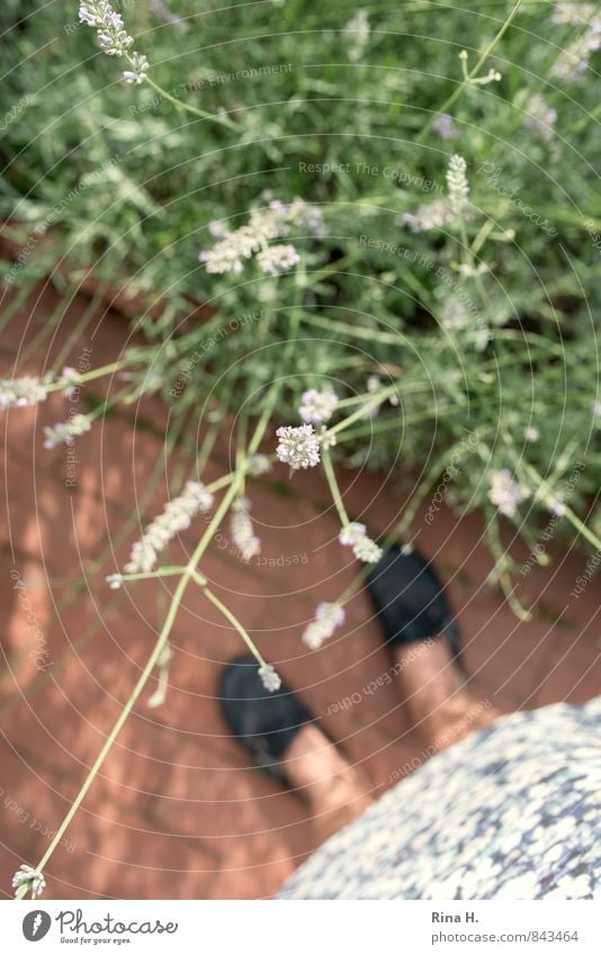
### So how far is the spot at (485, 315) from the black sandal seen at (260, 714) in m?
0.57

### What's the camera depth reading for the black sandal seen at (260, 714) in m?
1.73

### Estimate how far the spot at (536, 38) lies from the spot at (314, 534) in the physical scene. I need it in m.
0.65

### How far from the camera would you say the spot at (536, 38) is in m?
1.53

